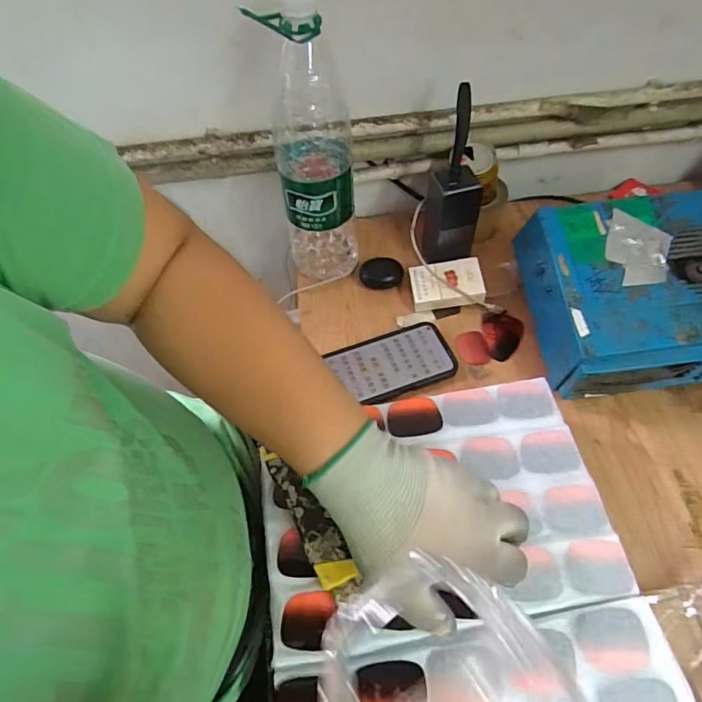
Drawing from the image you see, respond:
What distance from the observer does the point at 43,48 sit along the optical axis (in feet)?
1.63

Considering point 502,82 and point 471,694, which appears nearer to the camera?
point 471,694

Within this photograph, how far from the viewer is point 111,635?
0.822 ft

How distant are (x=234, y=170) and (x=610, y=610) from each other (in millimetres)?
606

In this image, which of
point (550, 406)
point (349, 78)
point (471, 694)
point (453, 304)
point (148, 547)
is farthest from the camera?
point (349, 78)

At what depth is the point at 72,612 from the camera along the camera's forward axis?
0.792 feet

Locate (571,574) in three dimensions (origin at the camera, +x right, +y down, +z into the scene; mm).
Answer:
(166, 168, 353)

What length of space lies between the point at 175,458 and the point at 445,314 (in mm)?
400

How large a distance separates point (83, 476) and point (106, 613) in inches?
2.93

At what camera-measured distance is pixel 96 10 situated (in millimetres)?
478

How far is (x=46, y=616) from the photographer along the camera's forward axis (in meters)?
0.23

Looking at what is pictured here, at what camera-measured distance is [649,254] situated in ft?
1.63

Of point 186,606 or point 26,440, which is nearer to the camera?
point 26,440

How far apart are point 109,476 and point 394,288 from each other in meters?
0.44

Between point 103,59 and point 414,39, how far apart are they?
14.39 inches

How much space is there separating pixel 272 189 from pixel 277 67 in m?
0.16

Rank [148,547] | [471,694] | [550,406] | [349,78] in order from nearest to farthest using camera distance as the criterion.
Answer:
[148,547]
[471,694]
[550,406]
[349,78]

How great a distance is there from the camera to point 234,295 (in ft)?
1.04

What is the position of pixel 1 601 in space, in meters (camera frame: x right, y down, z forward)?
(-0.165, 0.119, 0.222)

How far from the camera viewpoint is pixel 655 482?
0.48 metres

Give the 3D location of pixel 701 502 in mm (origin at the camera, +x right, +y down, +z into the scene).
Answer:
(350, 151, 469)

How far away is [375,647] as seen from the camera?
33.2 centimetres

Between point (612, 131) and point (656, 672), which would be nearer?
point (656, 672)
